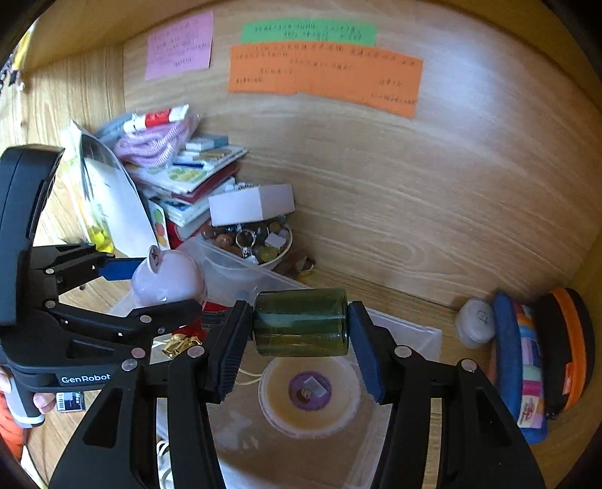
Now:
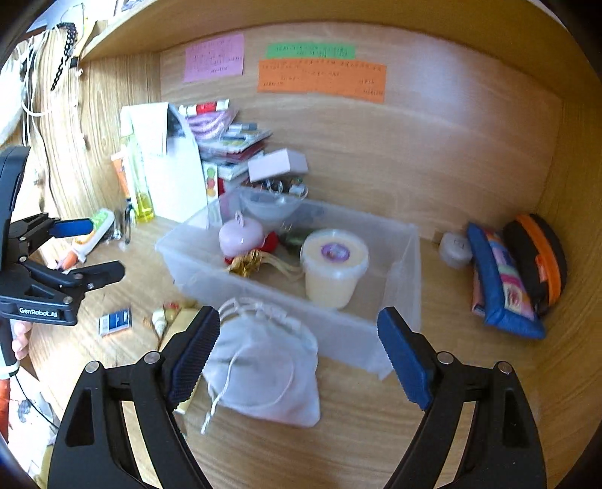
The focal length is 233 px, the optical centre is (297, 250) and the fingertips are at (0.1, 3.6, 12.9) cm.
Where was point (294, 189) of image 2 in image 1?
[271, 239]
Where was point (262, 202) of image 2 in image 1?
[223, 263]
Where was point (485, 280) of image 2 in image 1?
[503, 377]
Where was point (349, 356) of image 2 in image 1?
out of view
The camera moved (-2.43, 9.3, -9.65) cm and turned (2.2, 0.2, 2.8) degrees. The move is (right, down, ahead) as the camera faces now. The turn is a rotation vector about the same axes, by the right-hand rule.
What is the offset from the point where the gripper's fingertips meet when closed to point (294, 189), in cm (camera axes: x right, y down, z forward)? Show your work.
Match in image 1: (271, 239)
Lens distortion: small
Corrected for the turn = (271, 239) rotated by (-2.2, -0.2, -2.8) degrees = (270, 249)
Parallax in y = 249 − 189 = 60 px
Pixels from centre = 249 − 250 = -1 px
Depth = (focal length × move down − pixels from centre × move ahead) ÷ parallax = (233 × 9.3 − (-1) × (-9.65)) ÷ 60 = (2166.9 − 9.65) ÷ 60 = 2157.25 ÷ 60 = 36.0 cm
Right of the camera ≈ -0.5 cm
Down from the camera ≈ -9.6 cm
From the fingertips = (right, down, depth) − fingertips = (-0.5, -9.6, 36.0) − (0.1, 3.6, 12.9) = (-0.6, -13.2, 23.1) cm
Between the fingers? no
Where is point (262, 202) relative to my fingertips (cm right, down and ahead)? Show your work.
Match in image 1: (223, 263)
Lens distortion: small
Corrected for the turn = (223, 263) rotated by (-2.2, -0.2, -2.8) degrees = (223, 276)
Parallax in y = 276 − 202 = 74 px
Pixels from centre = 276 − 250 = 26 px
Depth = (focal length × move down − pixels from centre × move ahead) ÷ parallax = (233 × 9.3 − 26 × (-9.65)) ÷ 74 = (2166.9 − (-250.9)) ÷ 74 = 2417.8 ÷ 74 = 32.7 cm
Right of the camera = (x − centre x) × depth ÷ focal length = (262 − 297) × 32.7 ÷ 233 = -4.9 cm
Down from the camera = (y − centre y) × depth ÷ focal length = (202 − 250) × 32.7 ÷ 233 = -6.7 cm
From the fingertips = (right, down, depth) − fingertips = (-4.9, -6.7, 32.7) − (0.1, 3.6, 12.9) = (-5.0, -10.3, 19.8) cm
Between the fingers? no
